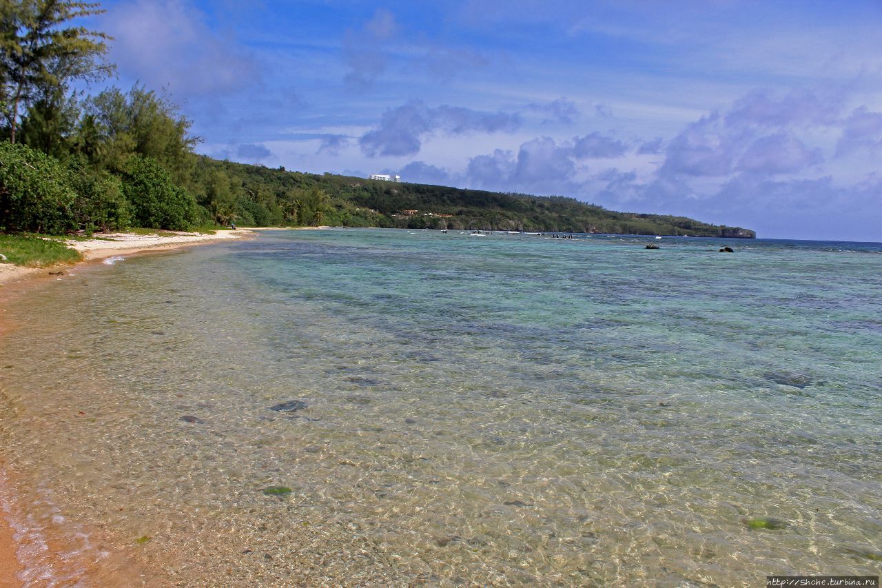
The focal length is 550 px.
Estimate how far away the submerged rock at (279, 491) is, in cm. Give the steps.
Edge pixels: (263, 489), (290, 493)
True span ~ 23.3 cm
Span in pixels = sqrt((290 - 263)**2 + (493 - 489)**2) = 27 px
Depth = focal length * true span / span in pixels = 550 * 23.3 / 27 = 474.6 cm
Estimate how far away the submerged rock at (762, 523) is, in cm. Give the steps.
Edge pixels: (743, 523), (786, 524)
True span ~ 33.8 cm
Span in pixels = sqrt((786 - 743)**2 + (524 - 523)**2) = 43 px
Depth = focal length * true span / span in pixels = 550 * 33.8 / 43 = 432.3 cm
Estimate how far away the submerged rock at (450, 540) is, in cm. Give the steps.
Edge pixels: (437, 544), (460, 537)
True span ~ 17.7 cm
Span in pixels = sqrt((460 - 437)**2 + (544 - 537)**2) = 24 px
Depth = focal length * true span / span in pixels = 550 * 17.7 / 24 = 405.6 cm
